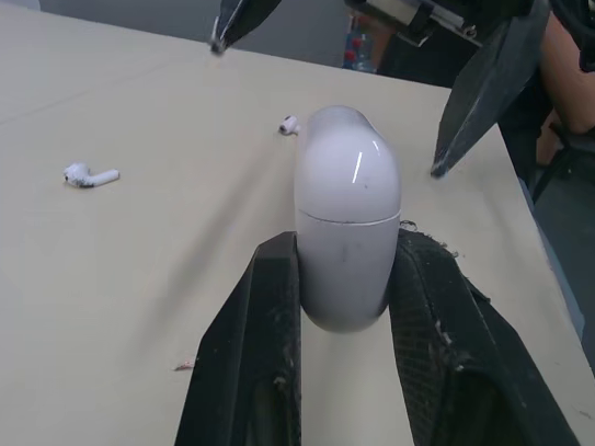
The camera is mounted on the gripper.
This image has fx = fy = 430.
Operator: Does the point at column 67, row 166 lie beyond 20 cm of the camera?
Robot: Yes.
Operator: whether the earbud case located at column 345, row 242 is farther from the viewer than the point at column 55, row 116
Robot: No.
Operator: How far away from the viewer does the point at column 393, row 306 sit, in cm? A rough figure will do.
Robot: 8 cm.
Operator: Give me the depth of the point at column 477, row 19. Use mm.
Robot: 139 mm.
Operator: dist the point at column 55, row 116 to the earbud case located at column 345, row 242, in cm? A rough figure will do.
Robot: 34 cm.
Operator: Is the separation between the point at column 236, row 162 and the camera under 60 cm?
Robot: Yes.
